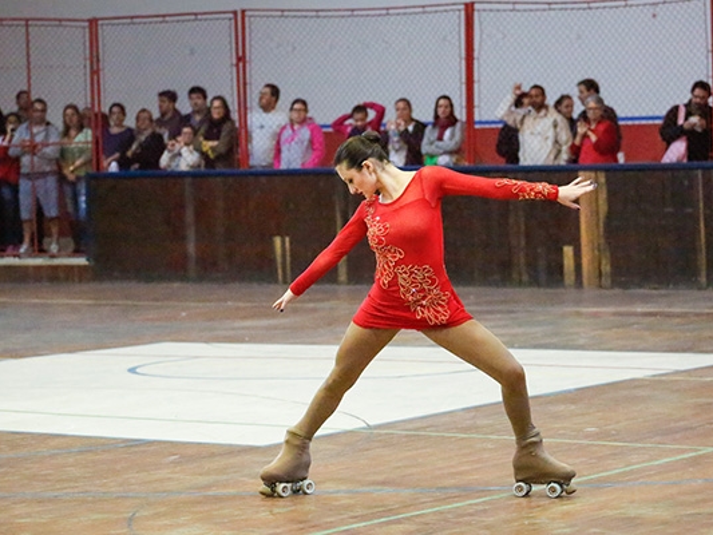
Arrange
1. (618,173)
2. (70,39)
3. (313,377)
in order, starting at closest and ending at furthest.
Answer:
(313,377)
(618,173)
(70,39)

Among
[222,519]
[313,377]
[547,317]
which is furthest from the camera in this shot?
[547,317]

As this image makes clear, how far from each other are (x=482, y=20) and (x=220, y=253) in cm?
490

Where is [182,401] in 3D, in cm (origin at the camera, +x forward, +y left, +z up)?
(1100, 109, -85)

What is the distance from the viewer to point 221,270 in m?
22.0

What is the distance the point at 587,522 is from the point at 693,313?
31.5ft

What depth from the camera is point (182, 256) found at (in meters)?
22.3

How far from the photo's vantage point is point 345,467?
8.38 m

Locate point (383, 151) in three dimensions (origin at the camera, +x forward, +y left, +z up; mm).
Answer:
(7683, -118, 509)

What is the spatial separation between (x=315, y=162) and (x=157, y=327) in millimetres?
5104

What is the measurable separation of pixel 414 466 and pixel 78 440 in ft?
6.93

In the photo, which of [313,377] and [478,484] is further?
[313,377]

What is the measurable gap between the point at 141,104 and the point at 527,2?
24.4 feet

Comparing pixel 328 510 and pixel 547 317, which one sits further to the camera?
pixel 547 317

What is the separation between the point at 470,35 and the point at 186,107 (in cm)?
824

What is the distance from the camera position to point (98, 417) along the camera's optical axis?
33.9 feet

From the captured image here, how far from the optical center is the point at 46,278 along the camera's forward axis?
2288 cm

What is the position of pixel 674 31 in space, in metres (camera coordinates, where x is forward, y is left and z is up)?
(21.93, -4.00, 2.97)

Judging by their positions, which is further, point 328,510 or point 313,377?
point 313,377

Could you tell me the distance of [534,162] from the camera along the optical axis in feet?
64.4

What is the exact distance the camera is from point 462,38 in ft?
78.3

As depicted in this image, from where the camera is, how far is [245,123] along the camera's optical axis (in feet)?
70.3

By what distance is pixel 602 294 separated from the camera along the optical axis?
1865 cm
